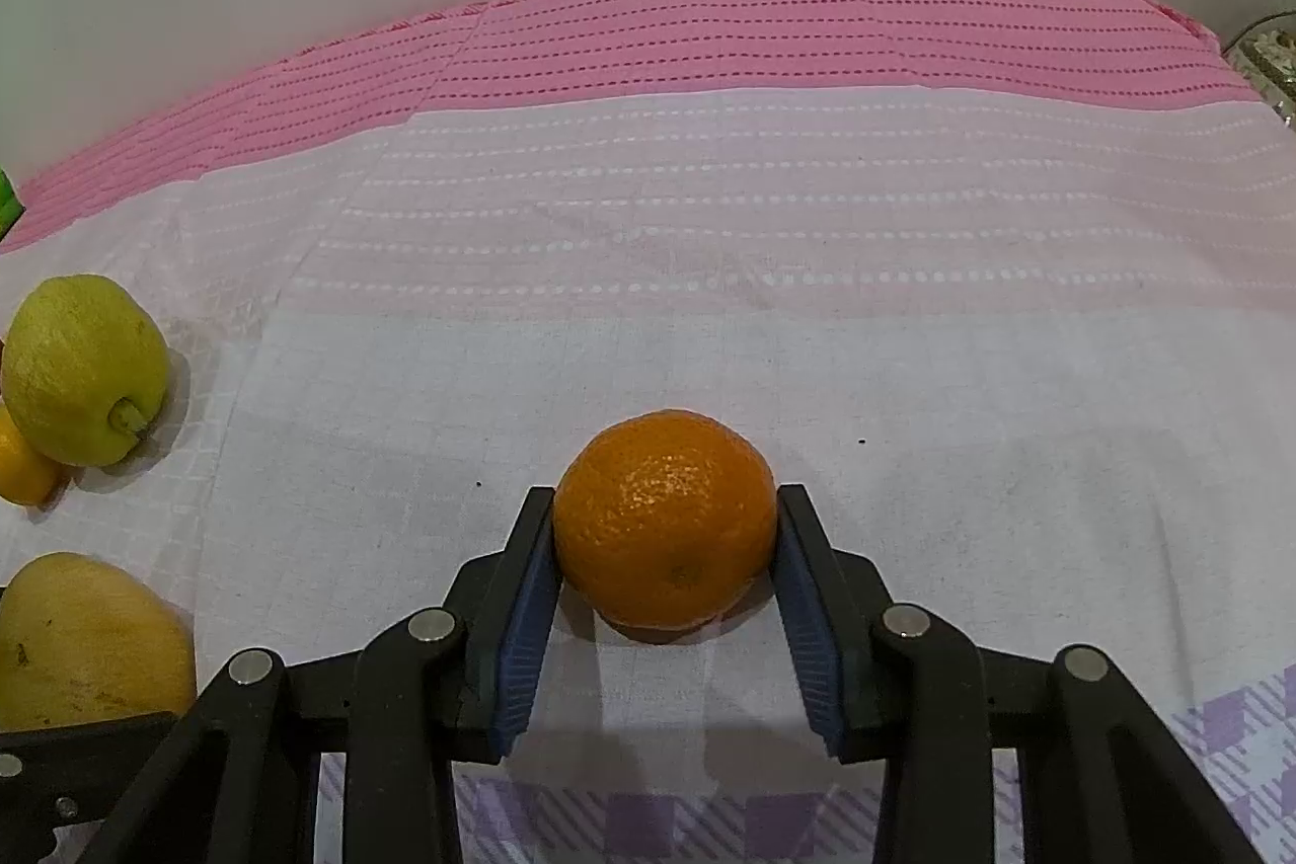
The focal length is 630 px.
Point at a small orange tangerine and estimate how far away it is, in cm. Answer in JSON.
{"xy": [665, 530], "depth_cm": 10.0}
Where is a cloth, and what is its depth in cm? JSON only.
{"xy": [821, 266], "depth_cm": 18.6}
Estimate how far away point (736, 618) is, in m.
0.13
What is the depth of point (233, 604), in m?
0.13
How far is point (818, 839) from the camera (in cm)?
9.1
